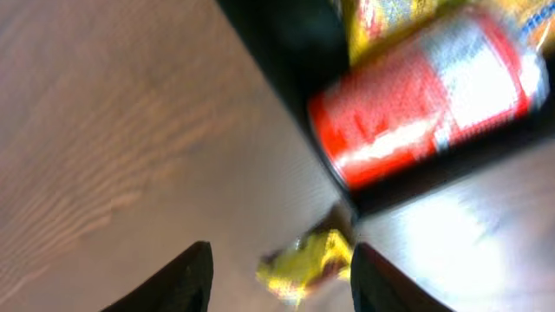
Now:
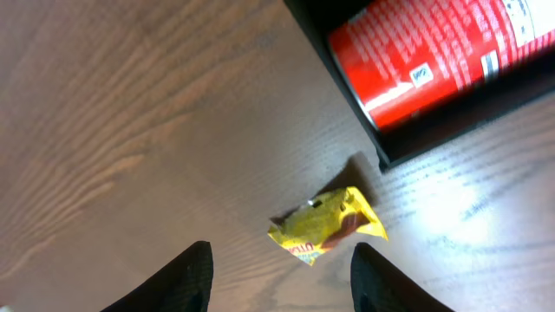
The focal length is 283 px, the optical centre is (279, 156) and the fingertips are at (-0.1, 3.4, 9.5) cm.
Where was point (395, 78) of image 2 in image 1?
[361, 146]
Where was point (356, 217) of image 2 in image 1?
[337, 261]
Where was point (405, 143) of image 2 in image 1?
[371, 201]
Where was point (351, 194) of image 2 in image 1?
[332, 240]
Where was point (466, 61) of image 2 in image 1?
[420, 137]
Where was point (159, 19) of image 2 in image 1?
[165, 74]
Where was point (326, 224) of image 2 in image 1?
[309, 266]
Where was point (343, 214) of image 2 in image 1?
[325, 257]
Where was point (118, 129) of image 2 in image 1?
[121, 166]
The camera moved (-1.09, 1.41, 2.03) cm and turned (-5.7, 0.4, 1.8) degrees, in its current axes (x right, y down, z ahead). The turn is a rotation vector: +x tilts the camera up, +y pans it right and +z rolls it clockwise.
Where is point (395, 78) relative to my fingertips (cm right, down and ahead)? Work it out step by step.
Match in image 1: (361, 146)
Lens distortion: small
Without the rotation = (361, 146) rotated by (5.7, -0.4, -1.8) degrees = (359, 115)
Parallax in y = 115 − 78 = 37 px
Pixels from centre = 115 − 156 = -41 px
Depth = (focal length × move down − pixels from centre × move ahead) / parallax = (283 × 1.41 − (-41) × 2.03) / 37 = (399.03 − (-83.23)) / 37 = 482.26 / 37 = 13.0 cm
Right of the camera = (x − centre x) × depth / focal length = (395 − 279) × 13.0 / 283 = 5.3 cm
Down from the camera = (y − centre y) × depth / focal length = (78 − 156) × 13.0 / 283 = -3.6 cm
From the fingertips = (right, down, depth) − fingertips = (5.3, -3.6, 13.0) − (-0.1, 3.4, 9.5) = (5.4, -7.0, 3.5) cm
Between the fingers? no
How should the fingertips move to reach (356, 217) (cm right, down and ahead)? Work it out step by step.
Match in image 1: (337, 261)
Lens distortion: small
Without the rotation = (337, 261) rotated by (5.7, -0.4, -1.8) degrees = (336, 228)
Parallax in x = 336 − 356 = -20 px
Pixels from centre = 336 − 279 = 57 px
Depth = (focal length × move right − pixels from centre × move ahead) / parallax = (283 × (-1.09) − 57 × 2.03) / (-20) = (-308.47 − 115.71) / (-20) = -424.18 / (-20) = 21.2 cm
Right of the camera = (x − centre x) × depth / focal length = (356 − 279) × 21.2 / 283 = 5.8 cm
Down from the camera = (y − centre y) × depth / focal length = (217 − 156) × 21.2 / 283 = 4.6 cm
From the fingertips = (right, down, depth) − fingertips = (5.8, 4.6, 21.2) − (-0.1, 3.4, 9.5) = (5.9, 1.2, 11.7) cm
Between the fingers? no
